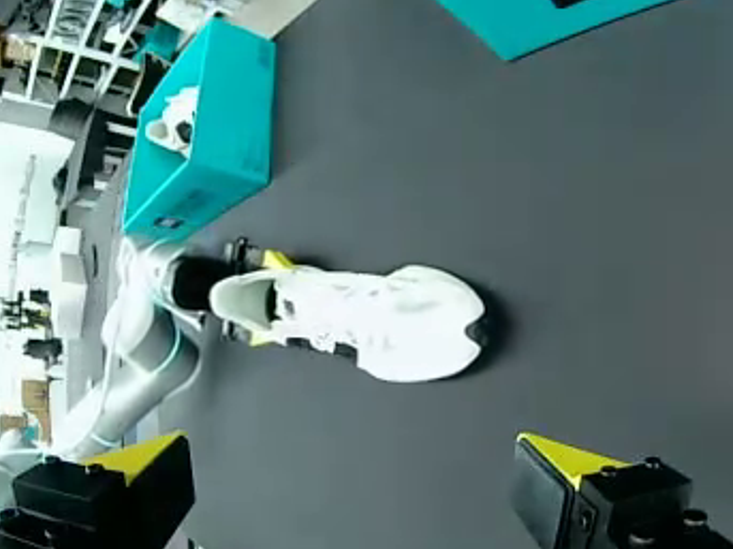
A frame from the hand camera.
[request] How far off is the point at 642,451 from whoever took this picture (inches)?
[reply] 10.7
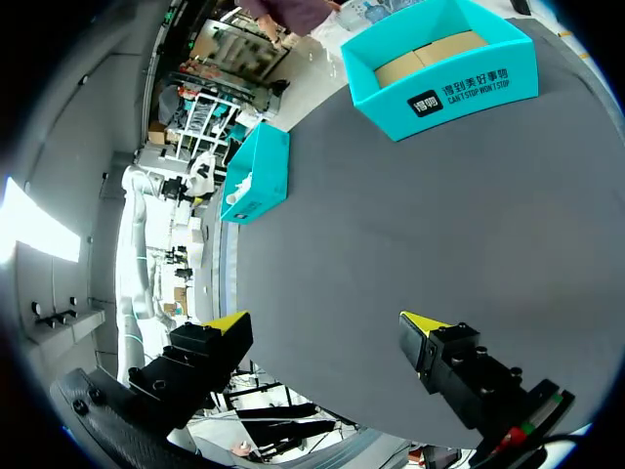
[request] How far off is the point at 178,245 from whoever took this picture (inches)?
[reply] 133.5
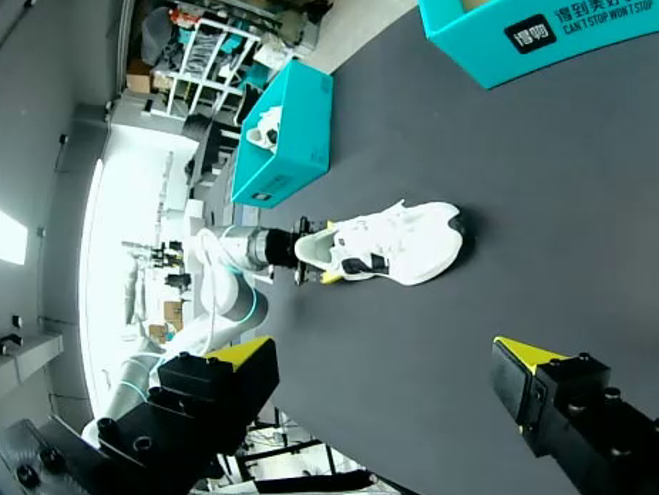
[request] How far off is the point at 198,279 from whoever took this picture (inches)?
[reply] 90.3
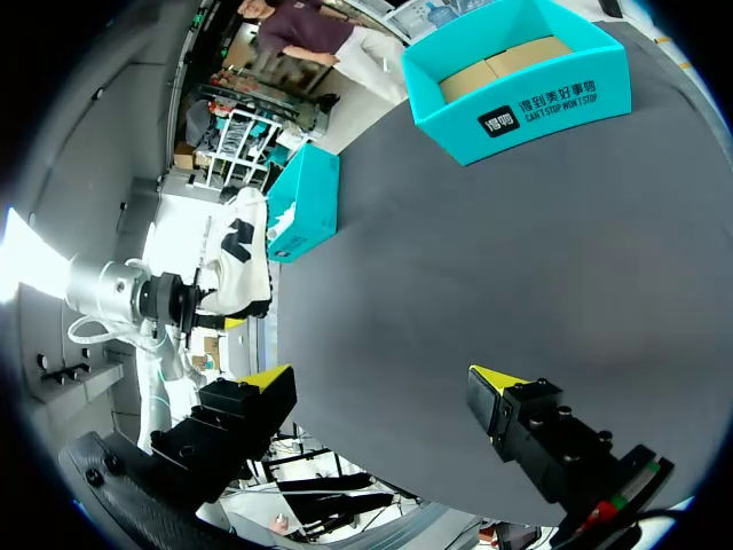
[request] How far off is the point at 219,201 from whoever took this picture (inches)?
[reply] 149.8
